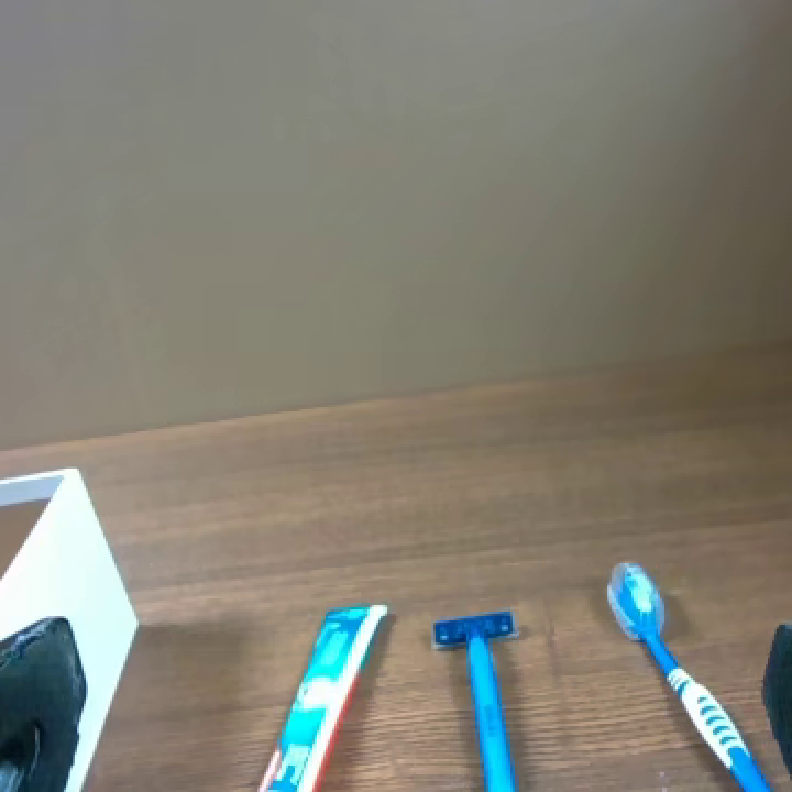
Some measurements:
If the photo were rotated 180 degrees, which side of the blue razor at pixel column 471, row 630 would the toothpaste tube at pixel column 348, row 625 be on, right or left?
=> right
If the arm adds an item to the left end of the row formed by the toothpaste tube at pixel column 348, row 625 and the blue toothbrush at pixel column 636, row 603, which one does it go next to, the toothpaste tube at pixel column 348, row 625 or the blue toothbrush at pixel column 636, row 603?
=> the toothpaste tube
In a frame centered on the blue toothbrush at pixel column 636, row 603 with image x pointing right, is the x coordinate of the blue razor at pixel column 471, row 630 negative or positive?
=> negative
